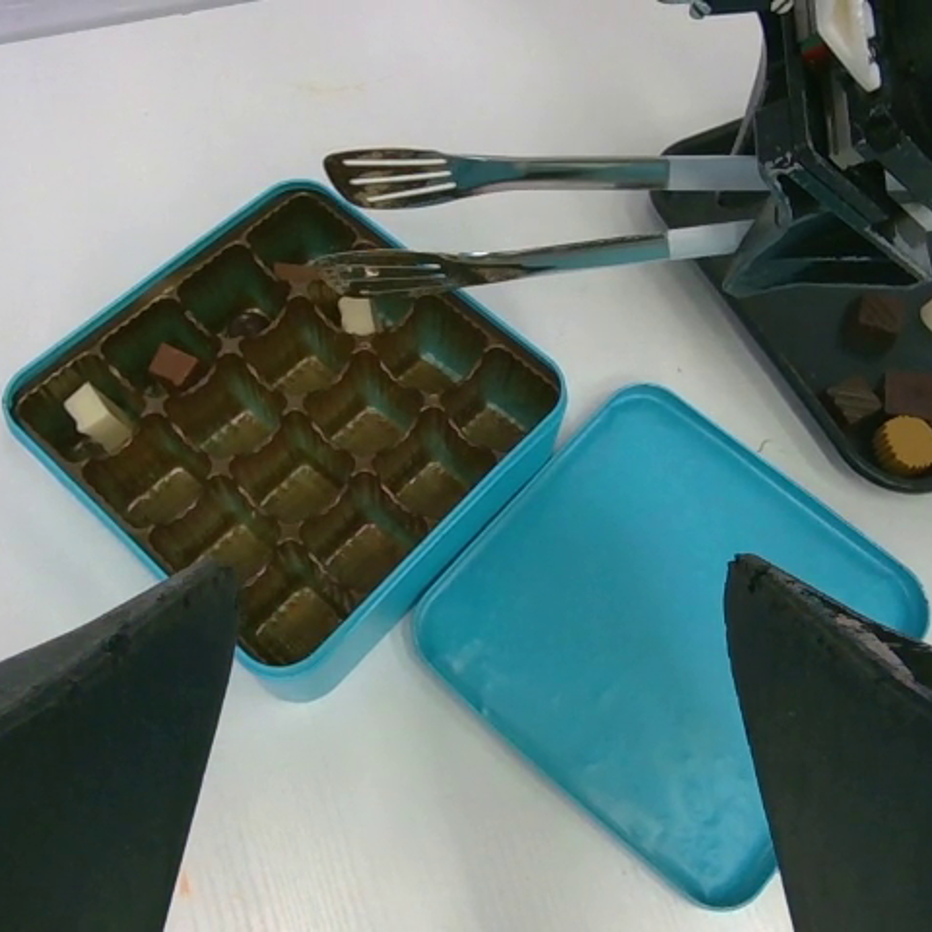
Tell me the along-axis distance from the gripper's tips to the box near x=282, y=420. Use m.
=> 0.182 m
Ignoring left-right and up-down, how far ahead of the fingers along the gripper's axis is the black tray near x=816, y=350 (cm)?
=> 25.7 cm
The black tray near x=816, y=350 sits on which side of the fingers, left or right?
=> Right
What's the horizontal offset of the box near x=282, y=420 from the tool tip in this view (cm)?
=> 9.1 cm left
